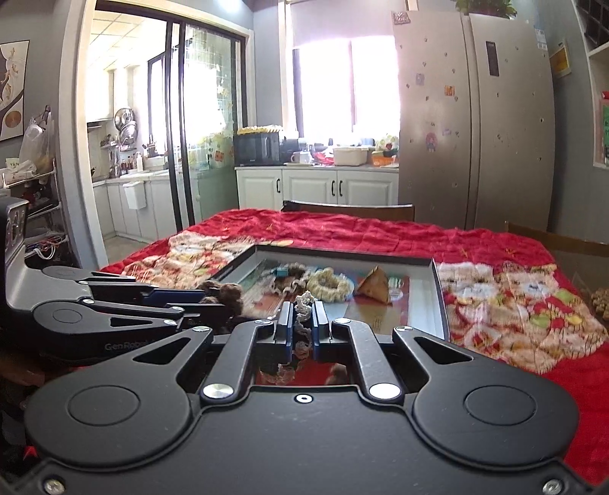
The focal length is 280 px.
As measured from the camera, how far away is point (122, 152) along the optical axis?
3303mm

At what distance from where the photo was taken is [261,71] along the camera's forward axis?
2333mm

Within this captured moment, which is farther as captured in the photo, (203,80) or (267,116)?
(267,116)

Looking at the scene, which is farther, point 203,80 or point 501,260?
point 203,80

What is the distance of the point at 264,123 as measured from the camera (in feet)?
8.186

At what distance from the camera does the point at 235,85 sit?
2.324 meters

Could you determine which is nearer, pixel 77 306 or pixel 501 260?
pixel 77 306

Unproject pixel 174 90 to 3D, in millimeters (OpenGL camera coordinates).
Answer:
(-935, 1089, -1716)

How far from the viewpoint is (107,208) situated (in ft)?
10.301

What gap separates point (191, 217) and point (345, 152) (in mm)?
1254

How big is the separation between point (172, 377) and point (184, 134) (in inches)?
84.40

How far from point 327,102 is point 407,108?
1.164 m

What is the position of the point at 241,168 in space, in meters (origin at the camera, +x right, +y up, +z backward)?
(-0.512, 0.596, -2.287)

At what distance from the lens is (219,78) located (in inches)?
84.92

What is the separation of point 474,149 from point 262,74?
2.013 meters

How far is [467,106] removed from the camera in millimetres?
1156

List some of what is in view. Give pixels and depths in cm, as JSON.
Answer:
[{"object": "tan wedge", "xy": [375, 288], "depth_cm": 37.8}, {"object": "cream scrunchie", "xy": [329, 284], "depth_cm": 42.1}]

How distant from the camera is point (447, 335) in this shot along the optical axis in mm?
251
